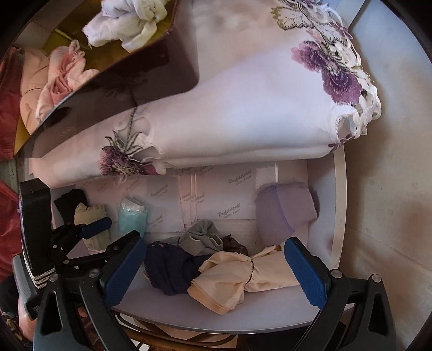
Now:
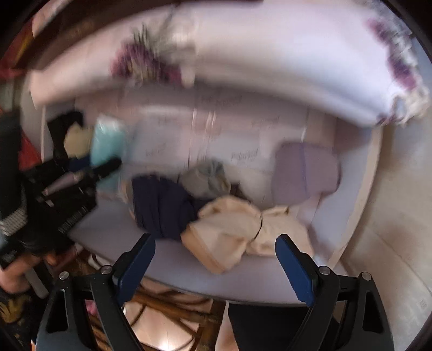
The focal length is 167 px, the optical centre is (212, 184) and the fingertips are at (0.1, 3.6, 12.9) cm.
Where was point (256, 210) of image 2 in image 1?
[246, 256]
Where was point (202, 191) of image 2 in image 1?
[199, 249]
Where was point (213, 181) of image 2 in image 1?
[205, 239]
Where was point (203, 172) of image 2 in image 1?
[196, 233]
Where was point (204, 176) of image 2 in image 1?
[197, 237]
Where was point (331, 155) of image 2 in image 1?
[303, 188]
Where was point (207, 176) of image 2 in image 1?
[199, 236]
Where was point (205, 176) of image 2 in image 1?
[198, 236]
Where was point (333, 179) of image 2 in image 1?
[311, 208]
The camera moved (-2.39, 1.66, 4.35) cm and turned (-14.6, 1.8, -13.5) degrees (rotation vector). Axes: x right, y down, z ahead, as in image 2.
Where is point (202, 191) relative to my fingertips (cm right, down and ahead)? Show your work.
Same point in image 1: (199, 249)
Lens distortion: too large to triangulate
Estimated depth ≈ 21.3 cm
Right of the camera = (x − centre x) × depth / focal length = (202 − 212) × 21.3 / 167 = -1.3 cm
Down from the camera = (y − centre y) × depth / focal length = (191 − 184) × 21.3 / 167 = 0.9 cm
From the fingertips = (right, down, depth) − fingertips = (-1.3, 0.9, 21.3) − (0.1, 3.6, 12.9) = (-1.4, -2.7, 8.4) cm
Would the fingertips close on that exact spot? no
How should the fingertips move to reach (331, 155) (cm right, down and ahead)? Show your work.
Same point in image 1: (303, 188)
Lens distortion: too large to triangulate
Estimated depth ≈ 17.7 cm
Right of the camera ≈ 15.9 cm
Down from the camera ≈ -3.9 cm
From the fingertips = (right, down, depth) − fingertips = (15.9, -3.9, 17.7) − (0.1, 3.6, 12.9) = (15.8, -7.5, 4.8) cm
Would the fingertips close on that exact spot? no
